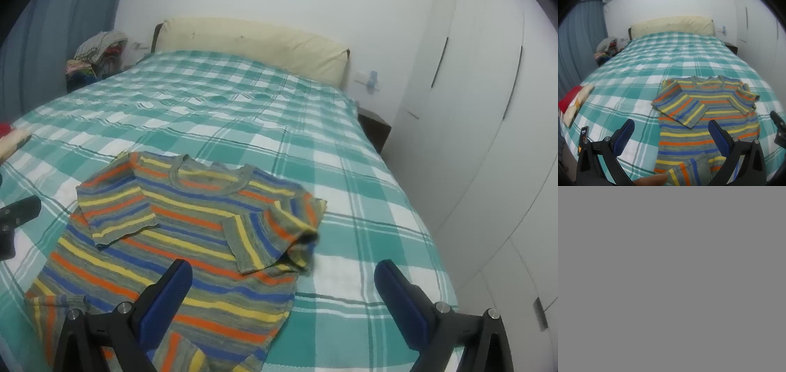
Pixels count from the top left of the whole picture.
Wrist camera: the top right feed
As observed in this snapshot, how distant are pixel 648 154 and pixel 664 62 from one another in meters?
0.546

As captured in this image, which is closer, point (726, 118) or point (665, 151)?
point (665, 151)

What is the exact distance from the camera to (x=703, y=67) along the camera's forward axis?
45.2cm

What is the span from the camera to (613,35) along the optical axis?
145.1 centimetres

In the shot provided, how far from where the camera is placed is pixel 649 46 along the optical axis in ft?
3.606

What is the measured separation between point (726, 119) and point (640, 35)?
1806 millimetres

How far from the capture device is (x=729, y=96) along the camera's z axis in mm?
287

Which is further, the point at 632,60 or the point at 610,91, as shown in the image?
the point at 632,60

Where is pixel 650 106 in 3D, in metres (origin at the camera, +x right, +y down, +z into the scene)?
(-0.072, 0.042, 0.306)

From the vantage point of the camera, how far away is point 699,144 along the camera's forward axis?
7.30 inches

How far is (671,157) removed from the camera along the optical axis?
6.75 inches

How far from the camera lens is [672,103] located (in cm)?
29.8

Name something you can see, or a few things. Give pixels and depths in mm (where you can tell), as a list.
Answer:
- checked bed (643, 71): 505 mm
- phone (583, 137)
- striped shirt (707, 114): 250 mm

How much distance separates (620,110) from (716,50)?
0.981 m

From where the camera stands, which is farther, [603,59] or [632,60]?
[603,59]

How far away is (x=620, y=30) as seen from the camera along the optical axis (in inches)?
54.37

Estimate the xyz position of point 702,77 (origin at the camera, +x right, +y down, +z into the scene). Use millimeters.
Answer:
(152, -81, 396)

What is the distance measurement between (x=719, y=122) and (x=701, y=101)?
0.322ft
